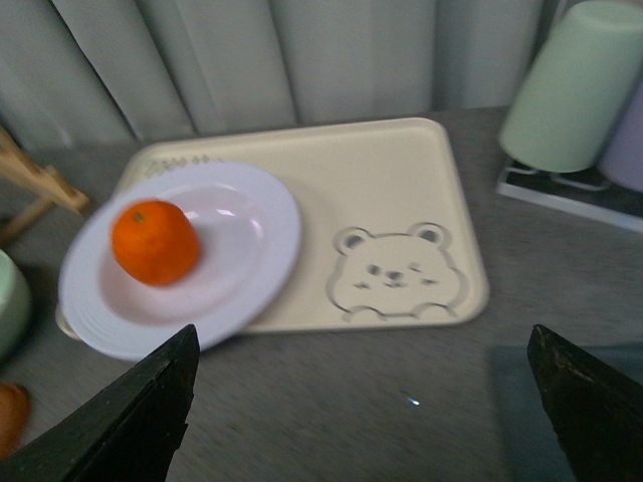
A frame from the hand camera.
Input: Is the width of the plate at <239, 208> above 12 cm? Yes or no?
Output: yes
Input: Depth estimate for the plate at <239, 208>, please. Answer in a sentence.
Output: From the viewpoint of this photo, the plate at <239, 208> is 42.8 cm away.
